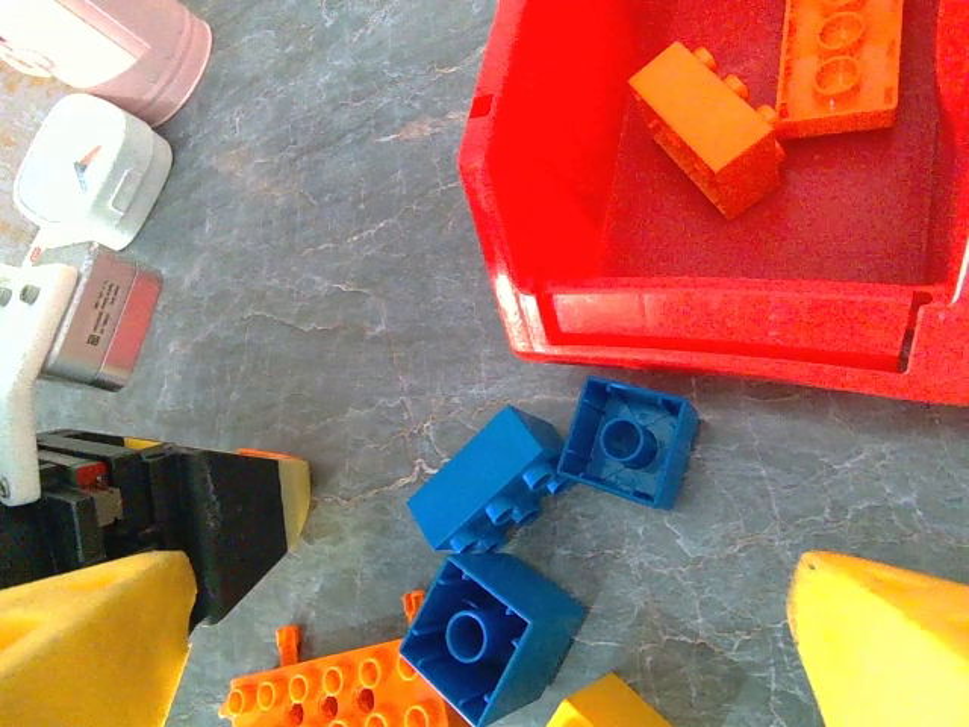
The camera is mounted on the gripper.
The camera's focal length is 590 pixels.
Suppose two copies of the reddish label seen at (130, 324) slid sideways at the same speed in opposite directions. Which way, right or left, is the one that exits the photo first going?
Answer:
left
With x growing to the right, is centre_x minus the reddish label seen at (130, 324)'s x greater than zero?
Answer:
yes
